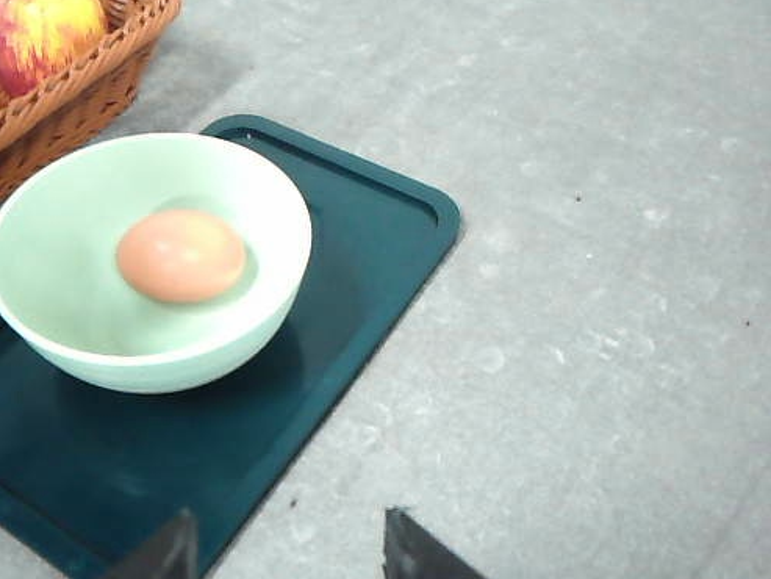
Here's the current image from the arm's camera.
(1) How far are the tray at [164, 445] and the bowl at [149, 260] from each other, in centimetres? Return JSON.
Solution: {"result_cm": 8}
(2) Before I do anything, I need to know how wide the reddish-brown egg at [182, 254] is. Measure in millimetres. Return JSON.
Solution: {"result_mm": 60}
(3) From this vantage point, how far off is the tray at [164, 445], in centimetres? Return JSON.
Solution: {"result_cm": 31}
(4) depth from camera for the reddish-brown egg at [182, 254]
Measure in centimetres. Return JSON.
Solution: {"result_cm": 32}
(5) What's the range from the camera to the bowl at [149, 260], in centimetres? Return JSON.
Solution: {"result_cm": 32}
